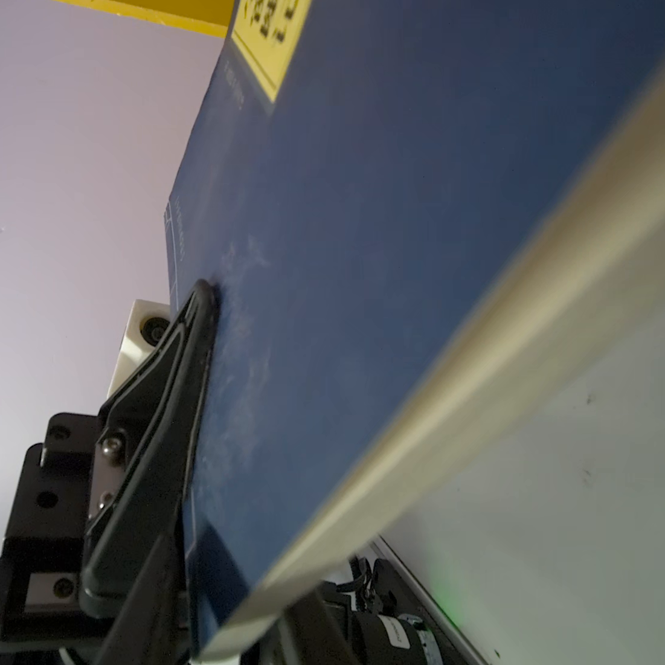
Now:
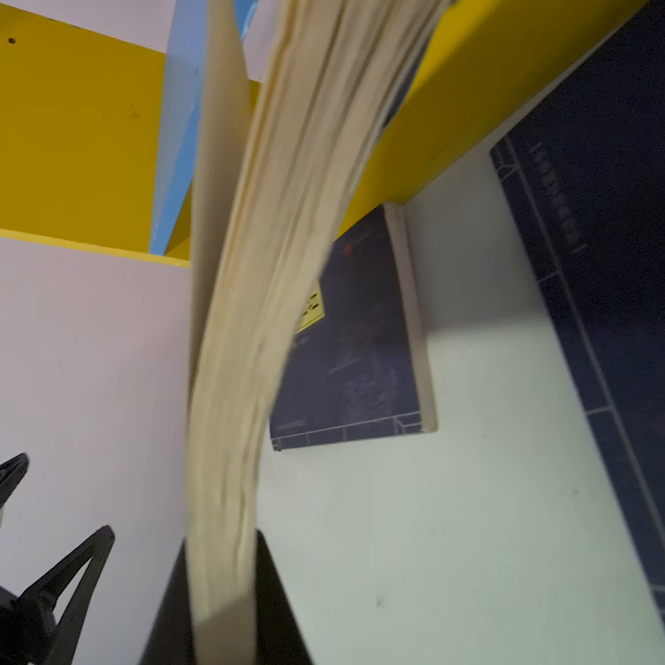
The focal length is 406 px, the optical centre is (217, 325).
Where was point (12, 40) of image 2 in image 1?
out of view
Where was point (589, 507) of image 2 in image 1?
out of view
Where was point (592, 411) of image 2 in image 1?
out of view
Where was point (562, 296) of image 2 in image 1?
out of view
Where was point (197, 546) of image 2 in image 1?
moved
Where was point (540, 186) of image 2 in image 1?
out of view
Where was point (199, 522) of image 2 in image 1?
moved
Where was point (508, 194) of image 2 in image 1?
out of view
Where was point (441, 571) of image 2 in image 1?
out of view
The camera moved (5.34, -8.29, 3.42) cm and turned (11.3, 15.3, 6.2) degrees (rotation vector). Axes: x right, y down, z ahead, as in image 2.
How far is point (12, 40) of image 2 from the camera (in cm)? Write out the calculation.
Match in image 1: out of view, so can't triangulate
Depth ≈ 34.9 cm
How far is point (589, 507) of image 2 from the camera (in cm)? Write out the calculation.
Match in image 1: out of view, so can't triangulate
Depth ≈ 14.2 cm
